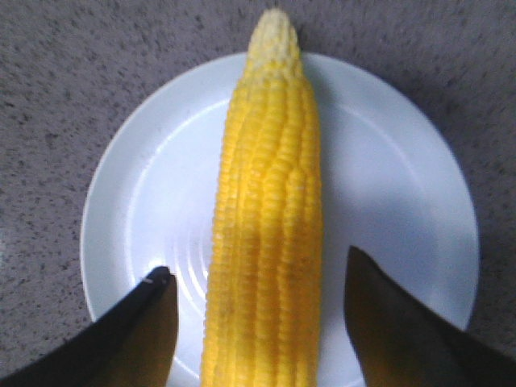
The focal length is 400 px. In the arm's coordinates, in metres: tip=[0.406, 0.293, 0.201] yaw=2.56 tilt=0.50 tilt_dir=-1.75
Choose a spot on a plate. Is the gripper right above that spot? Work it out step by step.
Plate: at (397, 197)
Going straight down, the gripper lands at: (284, 276)
Offset right in the picture ~ 0.047 m
Offset up in the picture ~ 0.031 m
Picture right, in the arm's axes = (cos(yaw), sin(yaw)) = (cos(2.56), sin(2.56)) = (-0.836, 0.549)
Picture up, in the arm's axes = (-sin(yaw), cos(yaw)) = (-0.549, -0.836)
Move = offset right * picture right + offset up * picture up = 0.047 * (-0.836, 0.549) + 0.031 * (-0.549, -0.836) = (-0.056, 0.000) m
New position = tip + move = (0.406, 0.293) + (-0.056, 0.000) = (0.350, 0.293) m
Distance to move = sqrt((-0.056)**2 + 0.000**2) = 0.056 m
Lined up (within 0.02 m)? 0.056 >= 0.02, so no
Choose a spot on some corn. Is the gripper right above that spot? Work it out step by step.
Corn: at (264, 280)
Going straight down, the gripper lands at: (284, 276)
Offset right in the picture ~ -0.007 m
Offset up in the picture ~ -0.001 m
Picture right, in the arm's axes = (cos(yaw), sin(yaw)) = (cos(2.56), sin(2.56)) = (-0.836, 0.549)
Picture up, in the arm's axes = (-sin(yaw), cos(yaw)) = (-0.549, -0.836)
Move = offset right * picture right + offset up * picture up = -0.007 * (-0.836, 0.549) + (-0.001) * (-0.549, -0.836) = (0.006, -0.003) m
New position = tip + move = (0.406, 0.293) + (0.006, -0.003) = (0.412, 0.290) m
Distance to move = sqrt(0.006**2 + (-0.003)**2) = 0.007 m
Lined up (within 0.02 m)? 0.007 < 0.02, so yes
